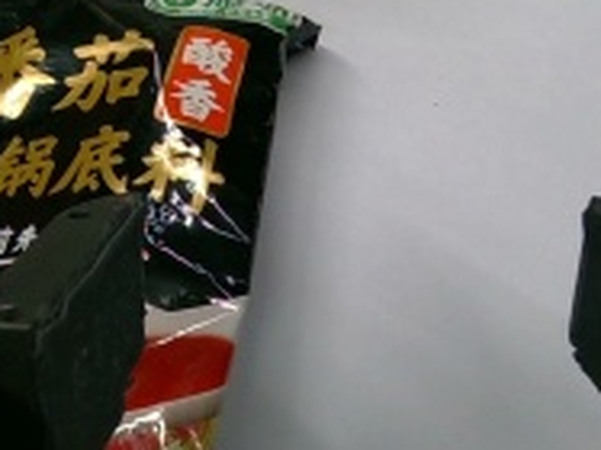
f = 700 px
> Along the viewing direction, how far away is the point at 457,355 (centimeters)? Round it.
Approximately 16 centimeters
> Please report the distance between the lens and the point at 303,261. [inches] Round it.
Approximately 7 inches
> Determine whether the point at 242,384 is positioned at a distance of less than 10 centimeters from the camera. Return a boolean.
False
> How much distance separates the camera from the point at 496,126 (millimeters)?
Approximately 208 millimeters
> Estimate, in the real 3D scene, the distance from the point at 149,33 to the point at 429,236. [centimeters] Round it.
Approximately 9 centimeters
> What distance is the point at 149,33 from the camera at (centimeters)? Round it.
Approximately 17 centimeters
